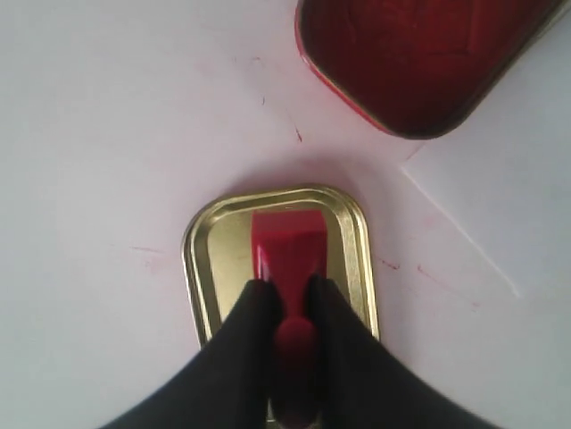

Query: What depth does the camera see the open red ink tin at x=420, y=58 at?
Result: 184 mm
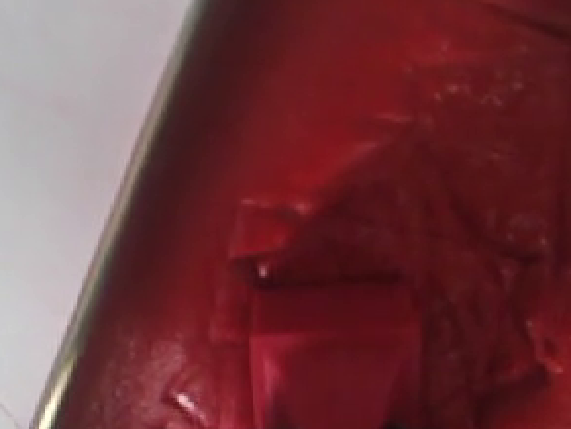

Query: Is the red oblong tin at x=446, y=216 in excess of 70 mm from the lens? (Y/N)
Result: Y
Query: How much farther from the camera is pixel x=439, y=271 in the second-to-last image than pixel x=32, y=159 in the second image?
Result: 86 mm
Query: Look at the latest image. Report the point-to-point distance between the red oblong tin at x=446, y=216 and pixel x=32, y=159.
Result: 57 mm
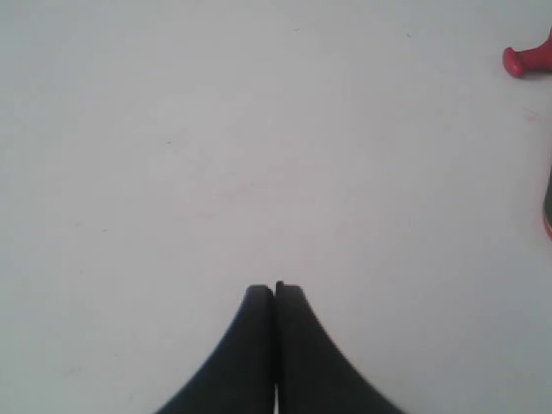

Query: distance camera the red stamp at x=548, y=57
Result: 344 mm
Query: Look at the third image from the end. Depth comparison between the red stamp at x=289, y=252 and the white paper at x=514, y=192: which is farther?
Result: the white paper
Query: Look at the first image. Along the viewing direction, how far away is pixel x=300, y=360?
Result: 98 mm
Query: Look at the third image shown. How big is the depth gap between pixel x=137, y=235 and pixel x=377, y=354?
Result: 46 mm
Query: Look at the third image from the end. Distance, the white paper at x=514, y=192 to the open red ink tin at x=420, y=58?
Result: 82 mm
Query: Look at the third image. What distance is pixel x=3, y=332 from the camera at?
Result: 235 mm
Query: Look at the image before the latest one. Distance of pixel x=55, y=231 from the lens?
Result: 137 mm
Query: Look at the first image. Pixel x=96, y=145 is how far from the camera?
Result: 196 mm
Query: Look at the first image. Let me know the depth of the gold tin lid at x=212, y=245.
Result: 205 mm
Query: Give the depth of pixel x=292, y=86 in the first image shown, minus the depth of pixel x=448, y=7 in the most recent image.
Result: -227 mm
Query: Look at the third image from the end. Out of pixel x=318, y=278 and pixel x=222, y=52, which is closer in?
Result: pixel x=318, y=278
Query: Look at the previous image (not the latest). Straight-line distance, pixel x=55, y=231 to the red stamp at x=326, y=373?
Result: 46 mm
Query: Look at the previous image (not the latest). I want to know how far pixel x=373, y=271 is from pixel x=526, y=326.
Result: 23 mm
